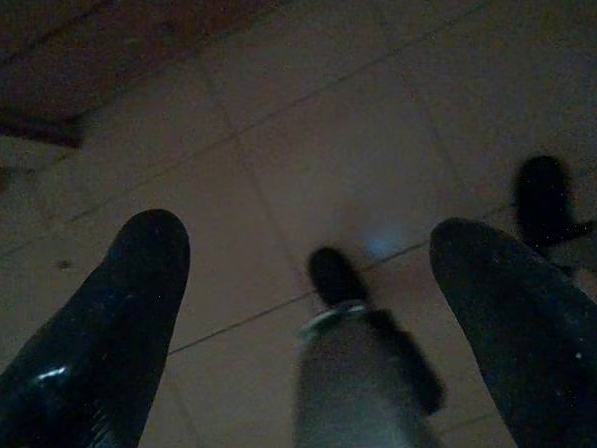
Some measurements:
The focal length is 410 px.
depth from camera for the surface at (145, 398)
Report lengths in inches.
Somewhere near 2.9 inches.
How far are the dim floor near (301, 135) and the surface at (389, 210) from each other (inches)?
Looks like 7.2 inches.
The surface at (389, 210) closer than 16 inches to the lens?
no
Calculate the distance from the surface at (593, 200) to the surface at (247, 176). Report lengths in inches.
It comes to 20.7 inches.
